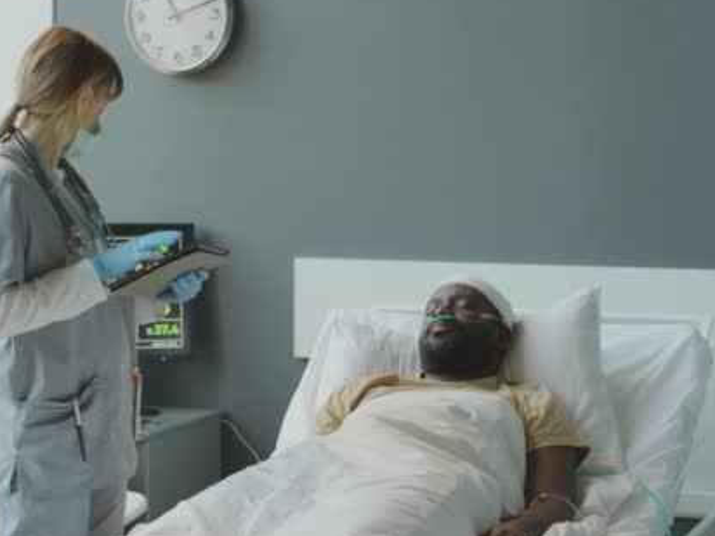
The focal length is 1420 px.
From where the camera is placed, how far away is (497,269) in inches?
141

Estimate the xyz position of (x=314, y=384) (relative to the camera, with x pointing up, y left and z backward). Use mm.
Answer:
(-268, 98, -3277)

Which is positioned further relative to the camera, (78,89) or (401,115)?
(401,115)

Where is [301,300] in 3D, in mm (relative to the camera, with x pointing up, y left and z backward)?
(-88, 151, -3792)

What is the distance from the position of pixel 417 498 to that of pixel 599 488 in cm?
65

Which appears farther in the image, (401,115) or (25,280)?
(401,115)

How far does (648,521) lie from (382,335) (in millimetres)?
767

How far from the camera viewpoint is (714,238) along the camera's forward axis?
11.3ft

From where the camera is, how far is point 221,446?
394 centimetres

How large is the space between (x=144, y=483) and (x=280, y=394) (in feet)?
1.57

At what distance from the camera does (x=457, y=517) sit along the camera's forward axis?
2.35 metres

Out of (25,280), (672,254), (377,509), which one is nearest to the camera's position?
(377,509)

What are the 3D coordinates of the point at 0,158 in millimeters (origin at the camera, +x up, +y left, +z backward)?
(201, 656, -2594)

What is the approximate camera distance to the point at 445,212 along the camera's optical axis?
12.0ft

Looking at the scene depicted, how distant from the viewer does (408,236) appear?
3.70 m

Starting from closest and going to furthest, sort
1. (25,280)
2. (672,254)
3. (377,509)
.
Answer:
1. (377,509)
2. (25,280)
3. (672,254)

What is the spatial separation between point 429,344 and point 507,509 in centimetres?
50

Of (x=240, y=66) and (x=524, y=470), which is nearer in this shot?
(x=524, y=470)

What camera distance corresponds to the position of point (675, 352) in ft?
10.1

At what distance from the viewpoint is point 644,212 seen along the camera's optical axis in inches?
137

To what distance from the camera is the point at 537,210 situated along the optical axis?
358 centimetres

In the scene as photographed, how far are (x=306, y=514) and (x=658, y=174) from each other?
61.5 inches

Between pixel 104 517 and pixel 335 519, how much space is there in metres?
0.72
